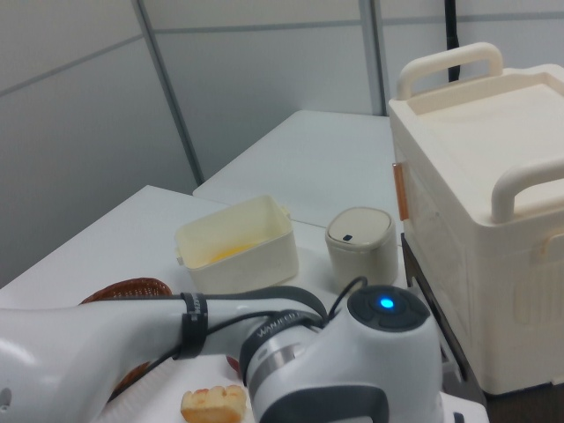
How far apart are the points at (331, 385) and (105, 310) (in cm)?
20.1
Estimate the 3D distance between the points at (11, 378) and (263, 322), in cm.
22.7
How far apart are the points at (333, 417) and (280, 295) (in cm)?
14.5
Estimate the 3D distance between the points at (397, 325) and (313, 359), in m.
0.077
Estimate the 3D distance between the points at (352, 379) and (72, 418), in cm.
21.8
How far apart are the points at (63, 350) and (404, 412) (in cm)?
28.7
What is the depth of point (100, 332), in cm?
42.5
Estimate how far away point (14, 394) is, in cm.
36.3
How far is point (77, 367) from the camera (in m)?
0.389
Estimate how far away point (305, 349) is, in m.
0.465
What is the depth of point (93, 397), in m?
0.403
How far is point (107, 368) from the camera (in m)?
0.418
